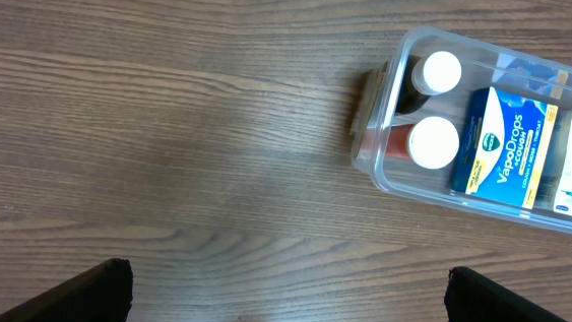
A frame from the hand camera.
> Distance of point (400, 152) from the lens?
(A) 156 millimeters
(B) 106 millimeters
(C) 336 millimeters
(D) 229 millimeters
D
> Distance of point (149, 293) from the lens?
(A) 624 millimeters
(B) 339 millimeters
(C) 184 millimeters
B
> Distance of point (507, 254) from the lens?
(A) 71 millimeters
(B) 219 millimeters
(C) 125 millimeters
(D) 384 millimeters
D
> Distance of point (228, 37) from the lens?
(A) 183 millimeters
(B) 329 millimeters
B
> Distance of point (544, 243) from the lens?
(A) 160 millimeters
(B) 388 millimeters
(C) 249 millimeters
B
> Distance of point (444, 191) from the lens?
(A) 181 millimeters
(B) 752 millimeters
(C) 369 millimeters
C
